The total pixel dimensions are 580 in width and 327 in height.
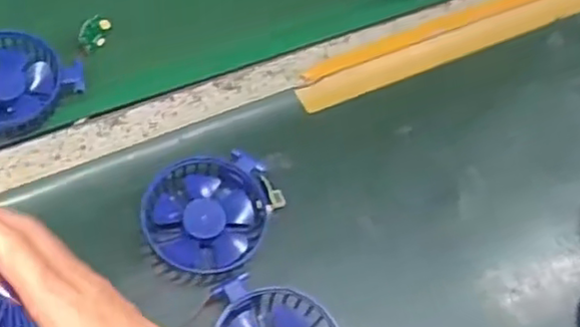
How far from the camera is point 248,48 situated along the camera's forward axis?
0.671 m

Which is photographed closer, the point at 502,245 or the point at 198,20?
the point at 502,245

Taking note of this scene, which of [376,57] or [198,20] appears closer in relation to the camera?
[376,57]

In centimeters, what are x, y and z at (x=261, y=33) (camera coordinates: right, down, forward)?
(-3.0, -12.9, 66.4)

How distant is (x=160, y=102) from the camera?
54.0 centimetres

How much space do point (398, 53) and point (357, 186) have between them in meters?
0.125

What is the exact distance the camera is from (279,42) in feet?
2.162

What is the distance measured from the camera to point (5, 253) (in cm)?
32.0

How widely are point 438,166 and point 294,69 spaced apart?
143 millimetres

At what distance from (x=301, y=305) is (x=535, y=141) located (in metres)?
0.249

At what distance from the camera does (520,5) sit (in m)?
0.629

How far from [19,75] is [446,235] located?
14.59 inches

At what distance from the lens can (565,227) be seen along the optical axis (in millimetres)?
569

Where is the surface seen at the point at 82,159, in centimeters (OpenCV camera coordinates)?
(-16.3, -0.3, 50.3)

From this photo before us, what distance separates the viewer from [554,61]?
62.0 centimetres

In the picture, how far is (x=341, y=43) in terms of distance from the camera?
23.59 inches

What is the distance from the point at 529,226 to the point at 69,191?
36.0 cm

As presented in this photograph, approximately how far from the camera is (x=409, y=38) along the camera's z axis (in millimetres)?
608

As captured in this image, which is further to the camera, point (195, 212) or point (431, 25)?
point (431, 25)

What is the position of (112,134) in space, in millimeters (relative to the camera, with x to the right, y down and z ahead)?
(-141, -23, 514)

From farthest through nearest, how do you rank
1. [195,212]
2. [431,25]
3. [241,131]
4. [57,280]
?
[431,25], [241,131], [195,212], [57,280]

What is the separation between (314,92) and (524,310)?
23.4cm

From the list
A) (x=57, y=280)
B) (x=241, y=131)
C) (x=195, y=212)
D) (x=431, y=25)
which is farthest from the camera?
(x=431, y=25)
